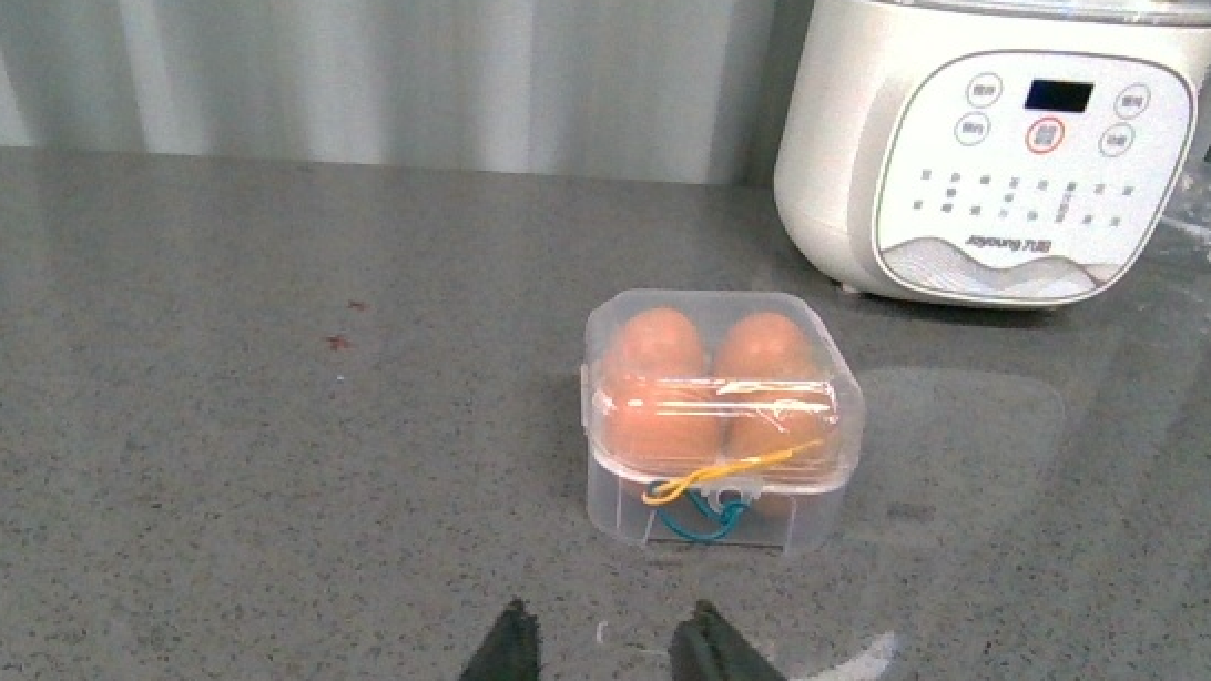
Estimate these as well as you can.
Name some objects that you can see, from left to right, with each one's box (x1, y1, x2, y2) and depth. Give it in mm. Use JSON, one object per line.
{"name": "clear plastic egg container", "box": [581, 291, 865, 552], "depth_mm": 307}
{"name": "orange egg", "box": [597, 377, 723, 475], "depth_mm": 310}
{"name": "orange egg", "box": [603, 308, 705, 377], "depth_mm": 346}
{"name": "orange egg", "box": [712, 311, 816, 379], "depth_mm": 344}
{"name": "orange egg", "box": [725, 386, 836, 470], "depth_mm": 306}

